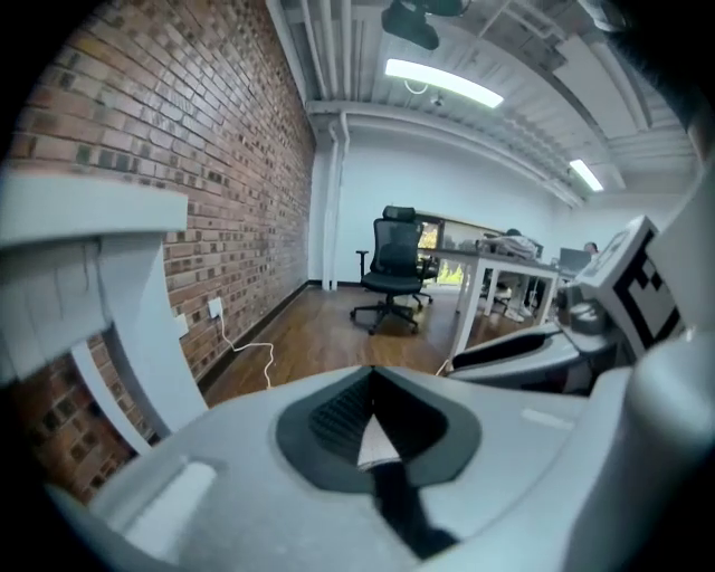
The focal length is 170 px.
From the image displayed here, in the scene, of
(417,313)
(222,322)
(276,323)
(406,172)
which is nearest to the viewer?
(222,322)

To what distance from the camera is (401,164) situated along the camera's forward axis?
87.09 inches

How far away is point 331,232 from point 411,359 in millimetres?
1831

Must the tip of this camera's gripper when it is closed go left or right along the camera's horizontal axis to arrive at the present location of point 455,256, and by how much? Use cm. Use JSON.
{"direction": "right", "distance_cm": 52.4}

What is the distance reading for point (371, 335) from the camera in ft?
4.28

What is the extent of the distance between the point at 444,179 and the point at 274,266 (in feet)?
9.03

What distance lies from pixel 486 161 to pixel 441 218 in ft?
4.98

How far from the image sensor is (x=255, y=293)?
3.567 feet

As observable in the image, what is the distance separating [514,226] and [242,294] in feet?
14.39

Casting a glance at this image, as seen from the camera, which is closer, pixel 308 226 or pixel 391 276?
pixel 391 276

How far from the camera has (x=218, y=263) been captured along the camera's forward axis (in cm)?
69.8

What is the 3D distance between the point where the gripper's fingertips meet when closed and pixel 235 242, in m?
1.09

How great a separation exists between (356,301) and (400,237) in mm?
923

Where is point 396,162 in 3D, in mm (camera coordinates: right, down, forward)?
(434, -1829, 2194)

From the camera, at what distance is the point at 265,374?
76.1 cm

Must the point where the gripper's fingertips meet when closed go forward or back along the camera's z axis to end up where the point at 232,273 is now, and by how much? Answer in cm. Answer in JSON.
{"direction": "forward", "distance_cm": 71.5}

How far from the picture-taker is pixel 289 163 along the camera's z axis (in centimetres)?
137.4

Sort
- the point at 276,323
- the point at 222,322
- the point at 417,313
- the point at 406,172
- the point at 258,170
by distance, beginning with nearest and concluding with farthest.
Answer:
the point at 222,322 → the point at 258,170 → the point at 276,323 → the point at 417,313 → the point at 406,172

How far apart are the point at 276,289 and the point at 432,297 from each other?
2111mm

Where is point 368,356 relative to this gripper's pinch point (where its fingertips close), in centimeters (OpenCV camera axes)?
(-0.1, 42.1, 92.9)

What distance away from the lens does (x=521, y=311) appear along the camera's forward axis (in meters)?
1.67

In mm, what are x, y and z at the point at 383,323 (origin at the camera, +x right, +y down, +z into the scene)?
(154, 366, 1530)

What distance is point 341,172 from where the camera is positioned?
2.01m

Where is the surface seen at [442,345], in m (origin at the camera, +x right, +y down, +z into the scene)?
(0.593, 0.485, 1.210)

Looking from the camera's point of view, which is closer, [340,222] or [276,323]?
[276,323]

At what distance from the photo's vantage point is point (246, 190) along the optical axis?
83.9cm

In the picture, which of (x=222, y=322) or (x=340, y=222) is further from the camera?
(x=340, y=222)
